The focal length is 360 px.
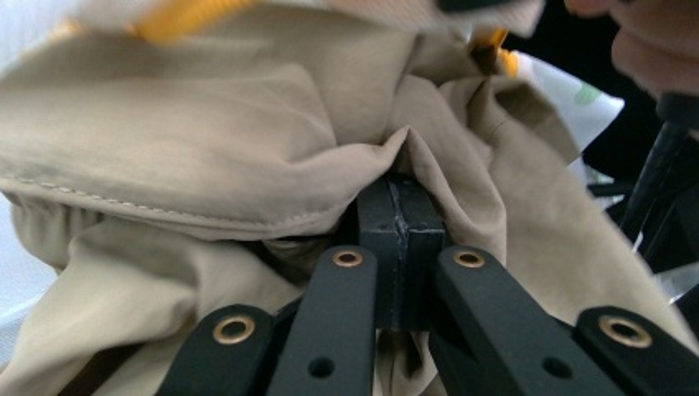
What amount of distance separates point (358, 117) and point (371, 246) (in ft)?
0.167

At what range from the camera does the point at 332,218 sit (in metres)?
0.094

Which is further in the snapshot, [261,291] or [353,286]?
[261,291]

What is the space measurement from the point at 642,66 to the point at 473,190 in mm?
72

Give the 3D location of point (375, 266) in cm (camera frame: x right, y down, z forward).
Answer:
(0.5, 1.3, 7.1)

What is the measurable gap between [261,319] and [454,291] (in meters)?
0.035

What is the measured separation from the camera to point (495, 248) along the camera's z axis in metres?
0.099

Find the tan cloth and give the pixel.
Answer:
(248, 155)

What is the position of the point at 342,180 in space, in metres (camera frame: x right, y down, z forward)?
(-0.002, -0.004, 0.091)

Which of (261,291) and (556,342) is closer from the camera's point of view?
(556,342)

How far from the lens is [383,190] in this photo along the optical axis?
0.102 metres

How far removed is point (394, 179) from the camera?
4.39 inches

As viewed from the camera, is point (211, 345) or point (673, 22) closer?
point (211, 345)

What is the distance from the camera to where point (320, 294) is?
6.3 cm

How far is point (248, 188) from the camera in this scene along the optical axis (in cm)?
9.1

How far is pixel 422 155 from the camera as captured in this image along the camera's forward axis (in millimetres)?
101

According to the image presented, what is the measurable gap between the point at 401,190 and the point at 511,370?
60 mm

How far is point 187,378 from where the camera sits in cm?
5.0
